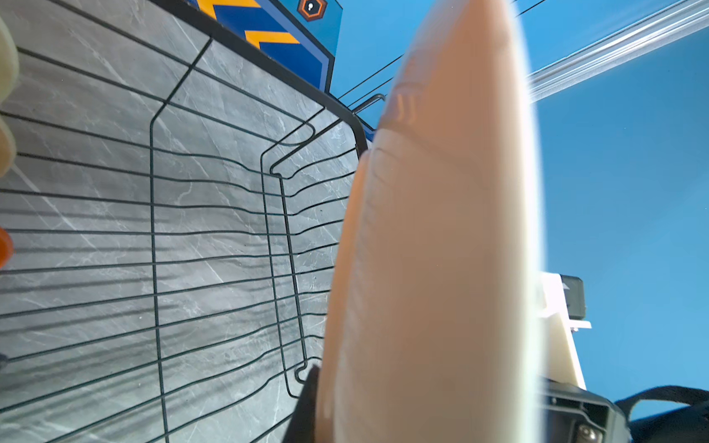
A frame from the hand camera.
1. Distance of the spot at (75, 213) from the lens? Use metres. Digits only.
0.22
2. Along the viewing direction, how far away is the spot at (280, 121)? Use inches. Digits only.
19
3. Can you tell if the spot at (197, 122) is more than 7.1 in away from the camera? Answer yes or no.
yes
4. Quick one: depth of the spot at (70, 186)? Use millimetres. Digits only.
223
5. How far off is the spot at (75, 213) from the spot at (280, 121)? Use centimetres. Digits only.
31
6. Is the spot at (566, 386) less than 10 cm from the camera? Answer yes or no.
no
